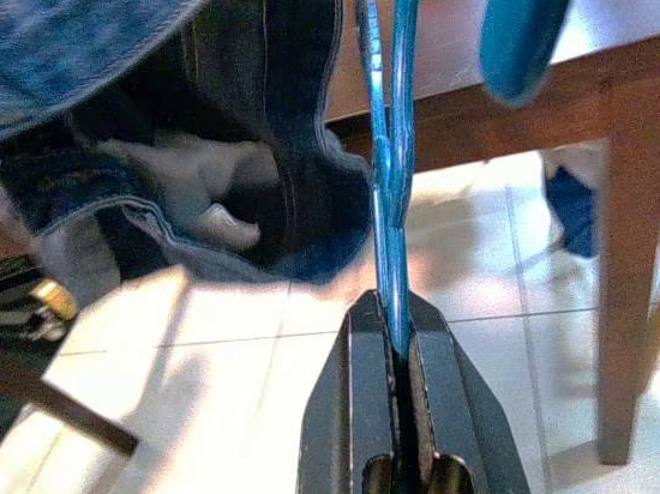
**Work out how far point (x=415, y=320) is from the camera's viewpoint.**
8.8 cm

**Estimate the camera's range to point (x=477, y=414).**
7.1 cm

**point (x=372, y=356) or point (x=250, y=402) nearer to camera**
point (x=372, y=356)

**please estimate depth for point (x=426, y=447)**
6.8 cm

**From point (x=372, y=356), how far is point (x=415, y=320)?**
1.2 cm

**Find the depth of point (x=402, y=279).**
9.3 cm

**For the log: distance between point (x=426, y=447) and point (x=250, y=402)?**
101.0 cm

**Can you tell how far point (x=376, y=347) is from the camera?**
8.2 cm

